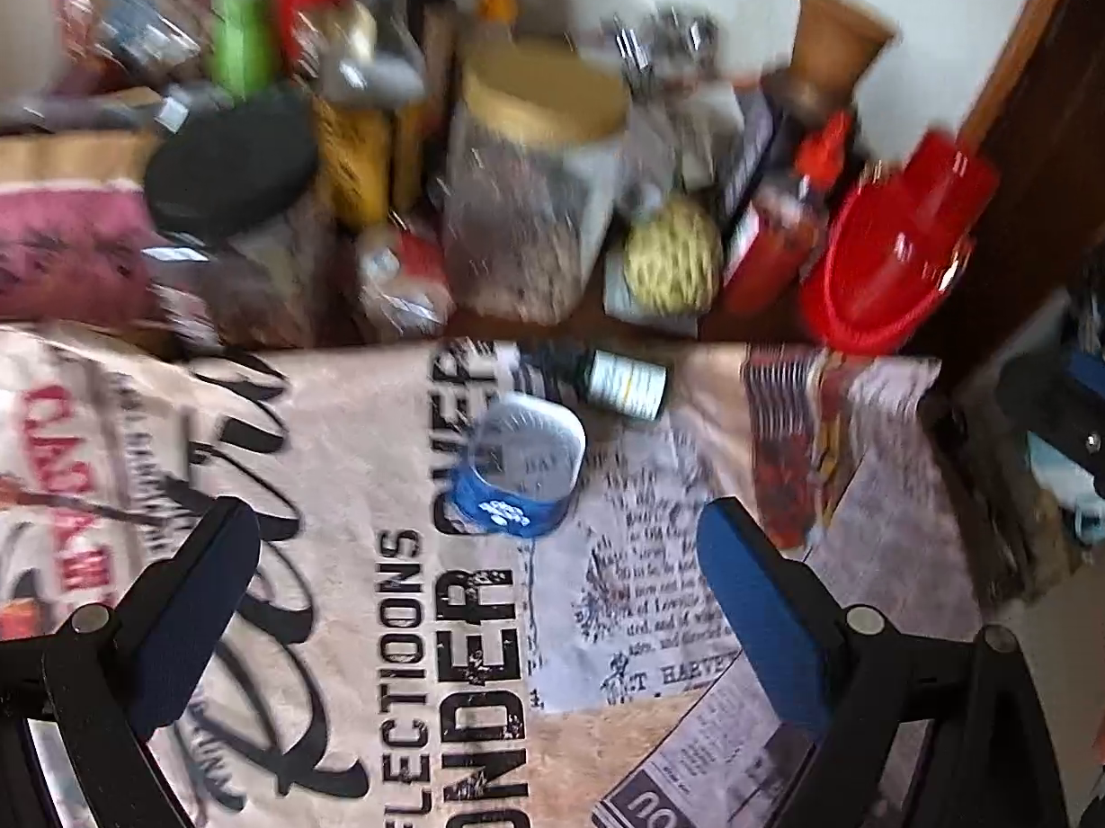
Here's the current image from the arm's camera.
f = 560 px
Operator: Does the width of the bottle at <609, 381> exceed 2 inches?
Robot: no
